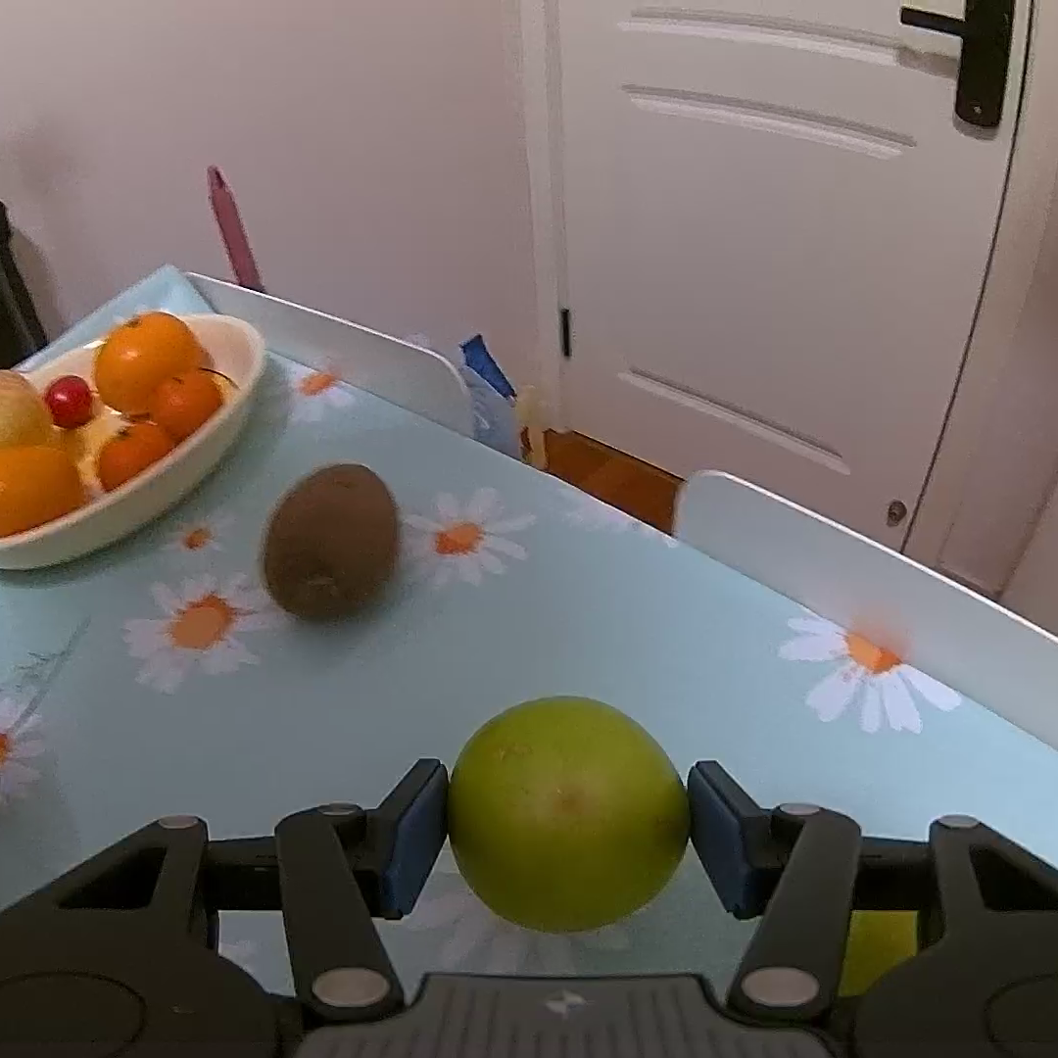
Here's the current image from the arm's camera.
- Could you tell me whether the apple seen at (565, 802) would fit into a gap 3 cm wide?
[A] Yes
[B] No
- B
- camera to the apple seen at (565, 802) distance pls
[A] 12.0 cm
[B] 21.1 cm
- A
